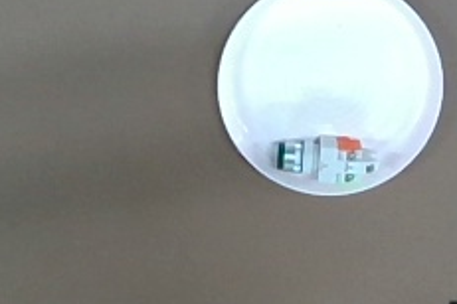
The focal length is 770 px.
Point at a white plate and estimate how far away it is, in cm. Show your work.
Pixel: (329, 56)
Edges: (218, 84), (442, 84)
Apparent size = 442 − 218 = 224 px
True size ≈ 18.5 cm
Distance = focal length × true size / apparent size = 770 × 18.5 / 224 = 63.6 cm
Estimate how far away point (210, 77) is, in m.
0.649
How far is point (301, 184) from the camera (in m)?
0.639
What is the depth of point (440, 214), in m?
0.659
